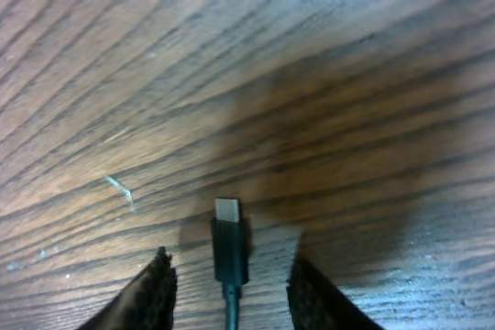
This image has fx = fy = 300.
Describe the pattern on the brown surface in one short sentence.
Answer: It has dark, roughly parallel grain lines running diagonally across it.
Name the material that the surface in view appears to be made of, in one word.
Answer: Wood
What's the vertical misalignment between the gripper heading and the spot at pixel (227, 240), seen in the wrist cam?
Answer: Up by 1.1 cm
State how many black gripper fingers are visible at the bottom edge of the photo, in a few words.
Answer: Two gripper fingers
